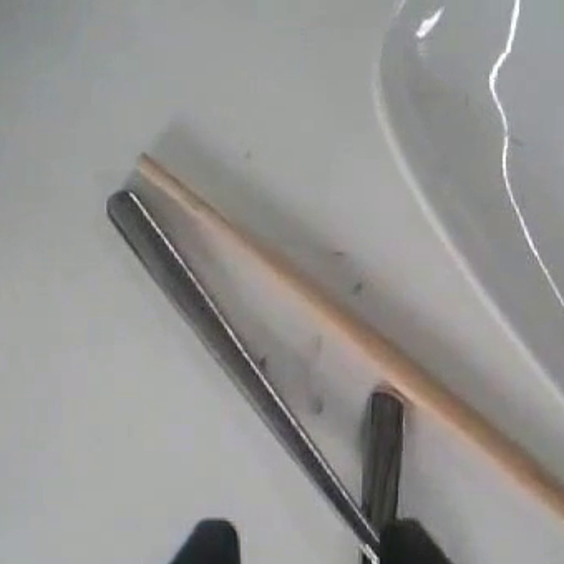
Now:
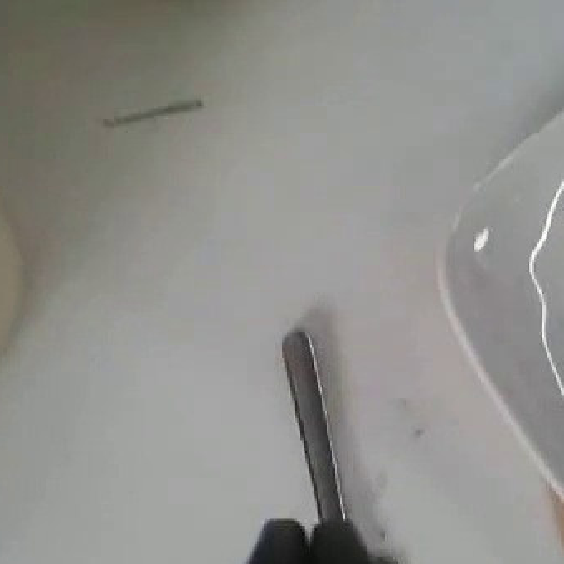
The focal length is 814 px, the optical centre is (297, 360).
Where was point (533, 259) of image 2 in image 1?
[494, 75]
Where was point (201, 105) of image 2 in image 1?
out of view
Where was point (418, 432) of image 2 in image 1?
[361, 289]
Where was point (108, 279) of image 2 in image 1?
out of view
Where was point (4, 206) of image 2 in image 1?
out of view
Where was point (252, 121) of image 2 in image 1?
out of view
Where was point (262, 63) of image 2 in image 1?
out of view
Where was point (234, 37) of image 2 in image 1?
out of view
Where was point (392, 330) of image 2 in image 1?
[328, 171]
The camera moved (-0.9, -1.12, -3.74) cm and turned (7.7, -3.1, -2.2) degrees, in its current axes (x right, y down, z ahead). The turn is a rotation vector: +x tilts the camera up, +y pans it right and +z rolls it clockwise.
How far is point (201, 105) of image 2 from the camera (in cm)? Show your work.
In image 1: out of view, so can't triangulate
Estimated depth ≈ 28.8 cm
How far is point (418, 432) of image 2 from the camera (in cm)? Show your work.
In image 1: (361, 289)
Lens distortion: small
With the camera's turn undone = (361, 289) rotated by (-7.7, 3.1, 2.2) degrees = (406, 402)
Disparity in y = 402 - 432 = -30 px
Pixels from centre = 402 - 360 = 42 px
Depth = (focal length * move down - pixels from centre * move ahead) / disparity = (814 * (-1.12) - 42 * (-3.74)) / (-30) = (-911.68 - (-157.08)) / (-30) = -754.6 / (-30) = 25.2 cm
